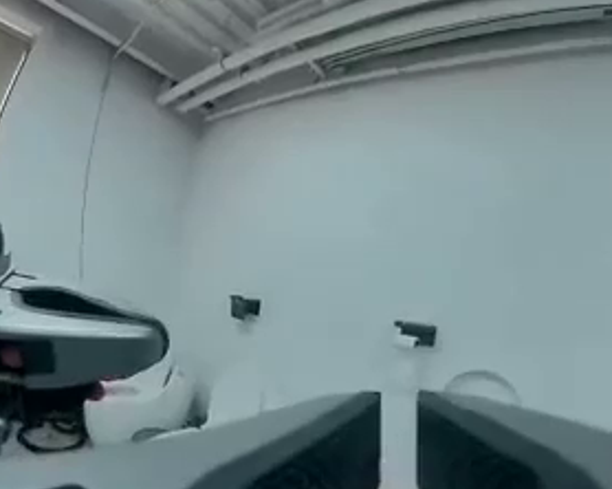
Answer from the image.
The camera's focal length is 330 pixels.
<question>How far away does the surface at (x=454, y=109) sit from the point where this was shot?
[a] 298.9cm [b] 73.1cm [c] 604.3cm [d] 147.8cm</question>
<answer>[d]</answer>
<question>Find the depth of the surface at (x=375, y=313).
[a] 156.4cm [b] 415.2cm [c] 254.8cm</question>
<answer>[a]</answer>
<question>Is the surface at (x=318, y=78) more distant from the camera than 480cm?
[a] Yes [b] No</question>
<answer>[b]</answer>
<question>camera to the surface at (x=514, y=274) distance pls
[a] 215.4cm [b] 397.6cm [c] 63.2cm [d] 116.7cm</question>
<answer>[d]</answer>
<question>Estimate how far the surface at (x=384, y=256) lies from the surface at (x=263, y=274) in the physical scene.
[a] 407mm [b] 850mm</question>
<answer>[b]</answer>
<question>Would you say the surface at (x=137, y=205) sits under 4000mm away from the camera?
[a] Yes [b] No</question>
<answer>[a]</answer>
